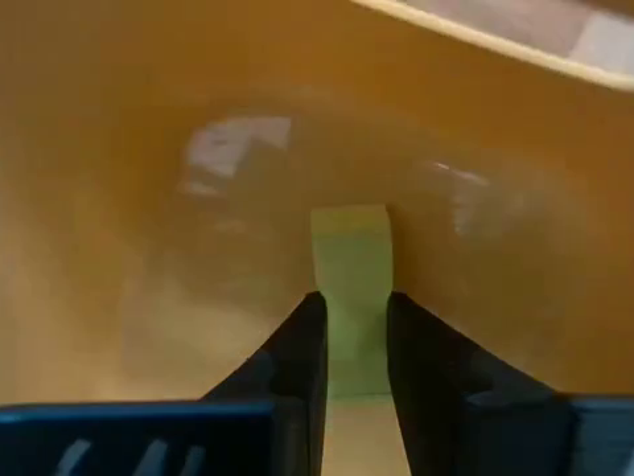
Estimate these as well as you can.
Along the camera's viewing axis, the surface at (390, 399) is 10.4 centimeters out.
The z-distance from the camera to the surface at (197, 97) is 11.2 centimeters.
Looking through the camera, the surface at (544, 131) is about 10.8 centimeters away.
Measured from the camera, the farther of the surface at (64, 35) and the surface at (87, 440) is the surface at (64, 35).
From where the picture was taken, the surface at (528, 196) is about 11.2 centimeters away.
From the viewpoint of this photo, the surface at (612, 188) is 11.0 centimeters away.
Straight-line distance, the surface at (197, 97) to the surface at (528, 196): 9.1 centimeters.
